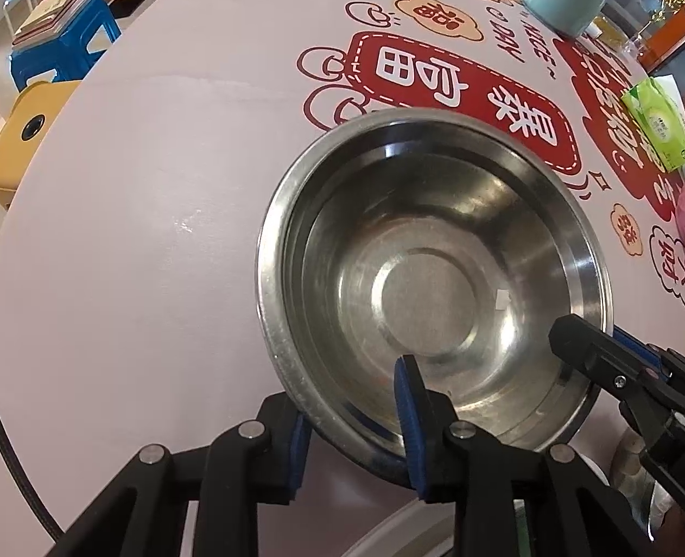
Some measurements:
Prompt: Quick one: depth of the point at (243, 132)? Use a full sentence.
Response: The point at (243, 132) lies at roughly 6.6 inches from the camera.

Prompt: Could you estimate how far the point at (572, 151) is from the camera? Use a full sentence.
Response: Looking through the camera, the point at (572, 151) is about 8.8 inches away.

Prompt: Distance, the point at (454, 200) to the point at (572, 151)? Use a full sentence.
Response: distance from the point at (454, 200) to the point at (572, 151) is roughly 6.9 inches

